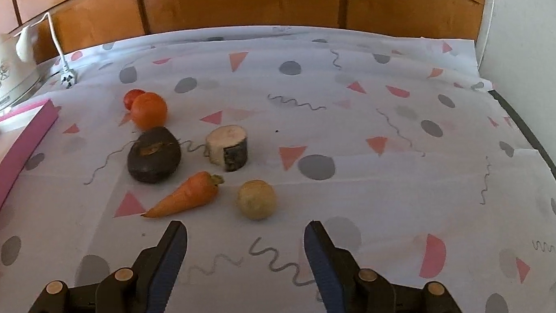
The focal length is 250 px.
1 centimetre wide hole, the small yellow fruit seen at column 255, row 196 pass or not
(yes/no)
no

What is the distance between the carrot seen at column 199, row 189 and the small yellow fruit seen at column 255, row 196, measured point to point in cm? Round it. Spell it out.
four centimetres

